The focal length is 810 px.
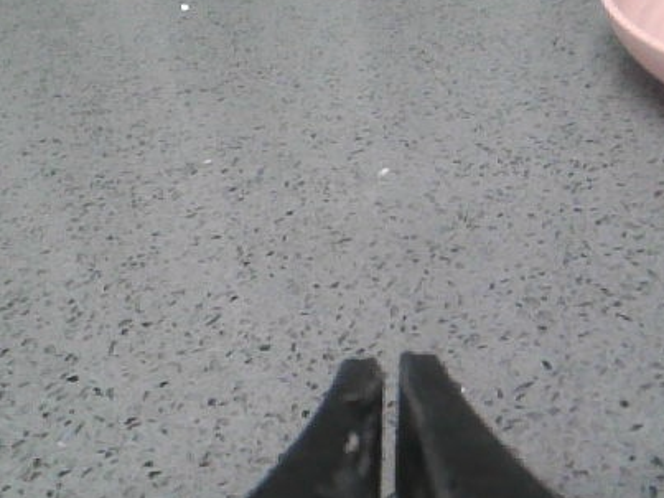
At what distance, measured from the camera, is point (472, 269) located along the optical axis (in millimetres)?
214

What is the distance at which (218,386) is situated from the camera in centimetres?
19.5

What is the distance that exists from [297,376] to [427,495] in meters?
0.113

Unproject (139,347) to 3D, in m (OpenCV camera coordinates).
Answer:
(-0.048, 0.025, 0.210)

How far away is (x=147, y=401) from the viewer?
0.194 meters

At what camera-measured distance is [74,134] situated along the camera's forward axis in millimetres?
317

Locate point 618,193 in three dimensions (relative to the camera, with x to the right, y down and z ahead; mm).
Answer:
(83, -16, 231)

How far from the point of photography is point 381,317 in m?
0.205

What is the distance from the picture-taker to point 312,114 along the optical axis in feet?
0.987

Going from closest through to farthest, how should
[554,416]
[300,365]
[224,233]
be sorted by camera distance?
1. [554,416]
2. [300,365]
3. [224,233]

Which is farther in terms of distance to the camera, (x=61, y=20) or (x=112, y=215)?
(x=61, y=20)

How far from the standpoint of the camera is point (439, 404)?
0.097 m

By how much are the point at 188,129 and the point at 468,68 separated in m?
0.110

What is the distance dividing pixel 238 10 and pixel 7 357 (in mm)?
244

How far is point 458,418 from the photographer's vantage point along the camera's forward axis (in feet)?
0.307

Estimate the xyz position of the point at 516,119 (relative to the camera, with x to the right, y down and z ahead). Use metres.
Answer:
(0.064, -0.045, 0.276)

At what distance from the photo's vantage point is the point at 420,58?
32.8 cm

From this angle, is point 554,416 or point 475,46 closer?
point 554,416

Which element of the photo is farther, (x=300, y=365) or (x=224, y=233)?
(x=224, y=233)

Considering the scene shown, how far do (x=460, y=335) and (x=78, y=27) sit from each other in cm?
30.6

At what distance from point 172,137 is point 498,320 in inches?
6.15

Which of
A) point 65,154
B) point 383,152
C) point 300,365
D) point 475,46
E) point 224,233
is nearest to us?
point 300,365

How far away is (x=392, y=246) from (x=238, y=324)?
49 mm
